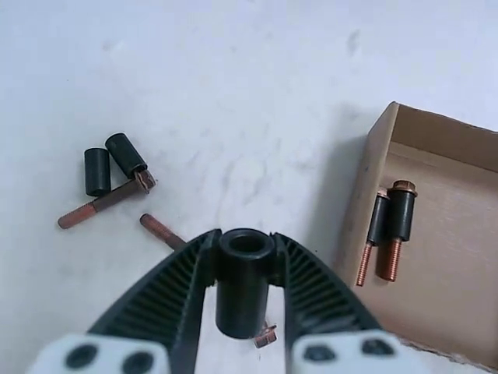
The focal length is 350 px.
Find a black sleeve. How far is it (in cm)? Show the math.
Pixel: (243, 300)
Endpoints: (234, 337), (251, 229)
Size in the image = √((251 − 234)² + (337 − 229)²) = 109 px
Physical size ≈ 4.1 cm
Depth = focal length × physical size ÷ size in the image = 350 × 4.1 ÷ 109 = 13.2 cm
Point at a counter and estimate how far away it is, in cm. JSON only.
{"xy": [233, 79], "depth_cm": 30.3}
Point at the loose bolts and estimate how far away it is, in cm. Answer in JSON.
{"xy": [102, 205], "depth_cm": 26.1}
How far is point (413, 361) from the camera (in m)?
0.073
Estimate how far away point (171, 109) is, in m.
0.293
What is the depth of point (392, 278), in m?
0.244
